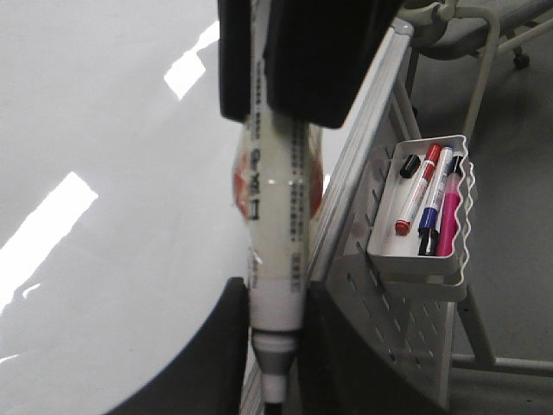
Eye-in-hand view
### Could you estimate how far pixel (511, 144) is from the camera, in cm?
155

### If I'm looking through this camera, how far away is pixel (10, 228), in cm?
23

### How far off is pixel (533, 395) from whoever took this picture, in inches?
37

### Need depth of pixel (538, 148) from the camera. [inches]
59

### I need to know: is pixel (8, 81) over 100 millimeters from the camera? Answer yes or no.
yes

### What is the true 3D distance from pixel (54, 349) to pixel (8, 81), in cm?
18

